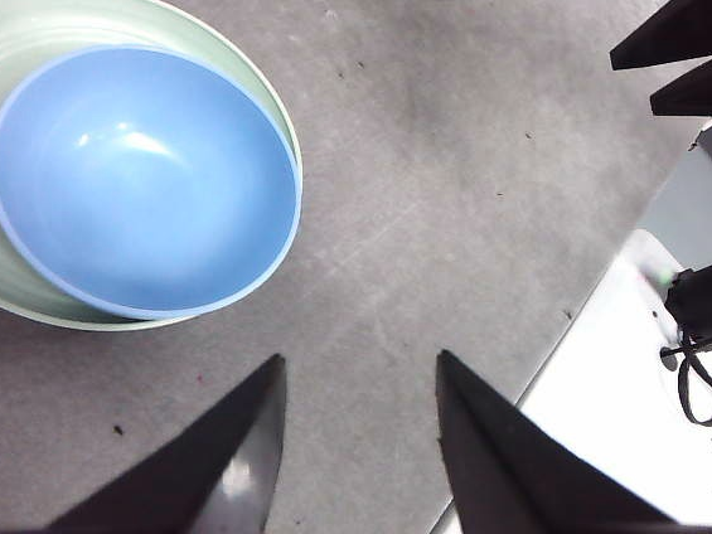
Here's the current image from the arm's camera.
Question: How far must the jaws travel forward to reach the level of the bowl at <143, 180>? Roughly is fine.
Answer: Roughly 19 cm

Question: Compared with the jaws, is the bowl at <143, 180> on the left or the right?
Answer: Left

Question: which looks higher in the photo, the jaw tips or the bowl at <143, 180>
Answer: The bowl at <143, 180>

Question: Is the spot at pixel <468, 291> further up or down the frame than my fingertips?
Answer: Up

